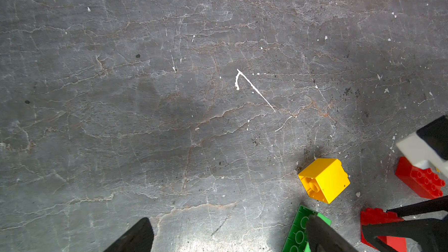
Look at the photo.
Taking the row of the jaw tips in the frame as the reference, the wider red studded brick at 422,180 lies above it.
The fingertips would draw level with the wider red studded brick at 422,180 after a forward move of 12.2 cm.
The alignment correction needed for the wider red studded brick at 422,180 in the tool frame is 27.3 cm to the right and 7.6 cm down.
